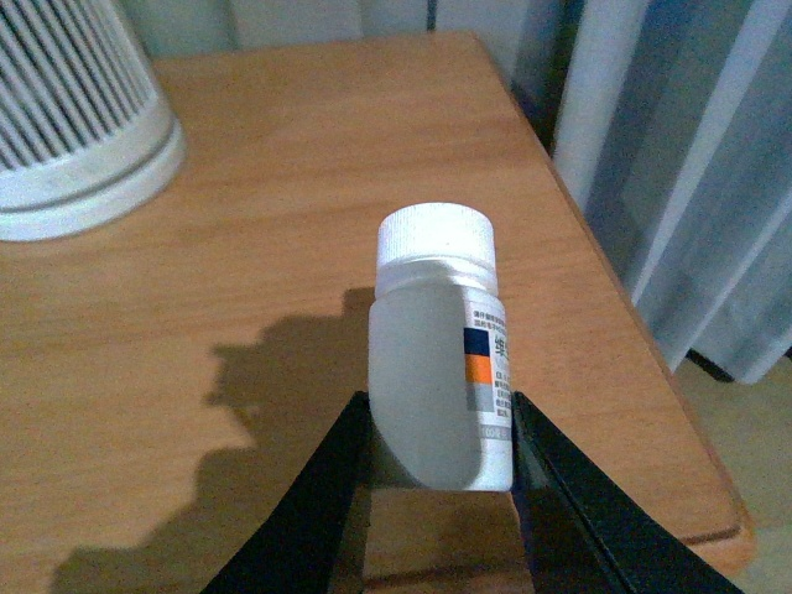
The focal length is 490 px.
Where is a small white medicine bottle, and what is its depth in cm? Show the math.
Position in the image: (438, 347)
Edge pixels: (434, 203), (442, 489)
Size in the image = √((442 − 434)² + (489 − 203)²) = 286 px
Physical size ≈ 5.8 cm
Distance from the camera = focal length × physical size ÷ size in the image = 490 × 5.8 ÷ 286 = 9.9 cm
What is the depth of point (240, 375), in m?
0.20
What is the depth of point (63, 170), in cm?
23.5
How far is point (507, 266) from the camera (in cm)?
23.2
